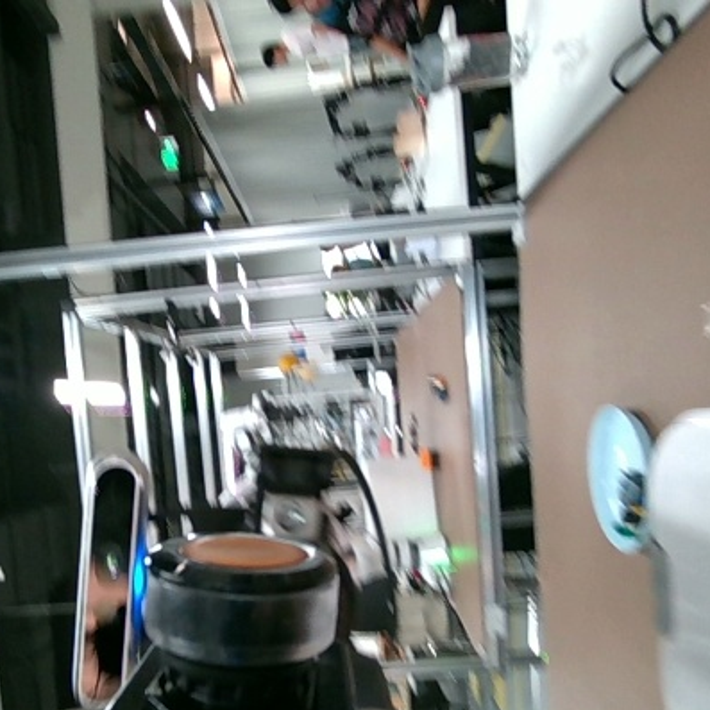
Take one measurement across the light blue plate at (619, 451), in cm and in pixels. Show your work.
Actual size ≈ 17.6 cm
Opposite edges: (616, 546), (621, 410)
Size in the image = √((621 − 616)² + (546 − 410)²) = 136 px
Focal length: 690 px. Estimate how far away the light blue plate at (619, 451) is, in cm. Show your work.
Distance from the camera = focal length × actual size / size in the image = 690 × 17.6 / 136 = 89.3 cm
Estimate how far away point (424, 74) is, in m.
1.199
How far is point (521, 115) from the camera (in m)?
1.221
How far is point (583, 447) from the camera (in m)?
1.041
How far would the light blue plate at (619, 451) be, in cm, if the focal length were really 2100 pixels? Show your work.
Distance from the camera = focal length × actual size / size in the image = 2100 × 17.6 / 136 = 271.8 cm
